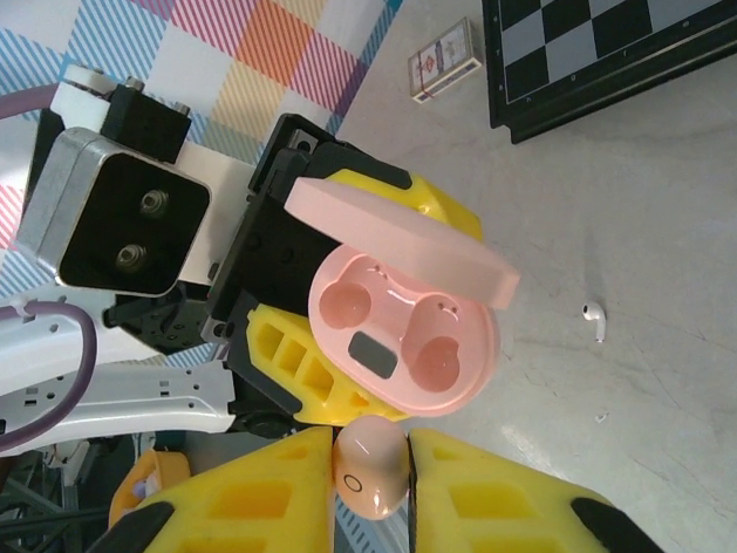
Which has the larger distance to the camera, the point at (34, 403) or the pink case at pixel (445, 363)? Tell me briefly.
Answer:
That's the point at (34, 403).
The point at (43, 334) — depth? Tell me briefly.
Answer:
Roughly 28.0 centimeters from the viewpoint.
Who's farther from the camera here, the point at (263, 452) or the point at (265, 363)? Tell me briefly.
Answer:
My answer is the point at (265, 363).
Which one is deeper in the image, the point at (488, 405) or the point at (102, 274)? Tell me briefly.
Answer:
The point at (488, 405) is more distant.
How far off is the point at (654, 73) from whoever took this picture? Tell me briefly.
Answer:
About 36.0 centimeters from the camera.
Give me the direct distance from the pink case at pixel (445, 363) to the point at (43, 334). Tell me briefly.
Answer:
About 27.3 centimeters apart.
